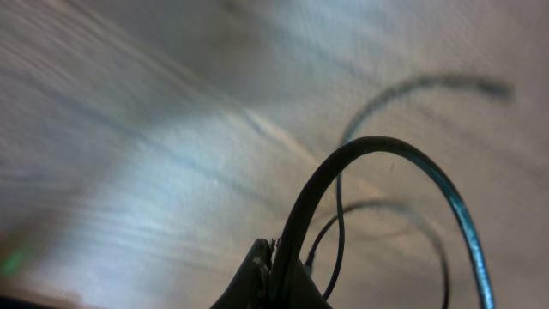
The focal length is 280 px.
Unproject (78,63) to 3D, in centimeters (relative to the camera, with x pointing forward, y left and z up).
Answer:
(21.3, 15.2, 7.0)

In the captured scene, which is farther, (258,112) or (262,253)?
(258,112)

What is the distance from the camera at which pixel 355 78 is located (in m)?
0.236

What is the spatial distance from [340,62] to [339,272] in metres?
0.269

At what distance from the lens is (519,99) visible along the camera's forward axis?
25.7cm

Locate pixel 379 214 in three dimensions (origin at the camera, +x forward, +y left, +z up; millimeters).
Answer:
(315, -118, -67)

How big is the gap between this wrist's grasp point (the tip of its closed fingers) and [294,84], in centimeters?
16.8

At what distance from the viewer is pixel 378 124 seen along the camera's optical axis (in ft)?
0.849

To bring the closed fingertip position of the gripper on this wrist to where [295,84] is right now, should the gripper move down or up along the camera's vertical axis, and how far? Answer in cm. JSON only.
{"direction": "up", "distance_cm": 9.3}

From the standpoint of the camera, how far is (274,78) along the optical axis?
230mm

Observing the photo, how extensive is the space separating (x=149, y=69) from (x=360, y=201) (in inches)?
9.48

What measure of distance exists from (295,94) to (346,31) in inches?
2.48

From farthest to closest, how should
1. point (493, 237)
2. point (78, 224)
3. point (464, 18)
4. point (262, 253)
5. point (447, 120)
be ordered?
point (493, 237)
point (78, 224)
point (447, 120)
point (464, 18)
point (262, 253)

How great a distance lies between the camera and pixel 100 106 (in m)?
0.230

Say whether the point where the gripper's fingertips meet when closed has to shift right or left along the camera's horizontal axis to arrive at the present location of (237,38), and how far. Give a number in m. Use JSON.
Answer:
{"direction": "left", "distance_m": 0.028}

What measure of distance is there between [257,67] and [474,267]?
39.9cm

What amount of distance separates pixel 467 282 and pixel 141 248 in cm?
44.5

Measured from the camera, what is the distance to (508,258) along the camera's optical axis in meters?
0.378

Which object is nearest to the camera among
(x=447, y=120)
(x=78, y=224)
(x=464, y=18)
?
(x=464, y=18)

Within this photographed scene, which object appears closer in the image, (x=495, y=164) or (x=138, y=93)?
(x=138, y=93)

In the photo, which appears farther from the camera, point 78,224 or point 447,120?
point 78,224

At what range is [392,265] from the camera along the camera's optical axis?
0.365 metres

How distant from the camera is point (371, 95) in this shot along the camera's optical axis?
0.244 m

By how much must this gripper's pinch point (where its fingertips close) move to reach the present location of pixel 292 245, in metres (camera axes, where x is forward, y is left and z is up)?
(-0.016, -0.006, 0.008)

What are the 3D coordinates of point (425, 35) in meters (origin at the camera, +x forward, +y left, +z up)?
(0.222, -0.121, 0.096)

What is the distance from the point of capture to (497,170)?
298 millimetres

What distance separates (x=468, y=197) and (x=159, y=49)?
1.152 feet
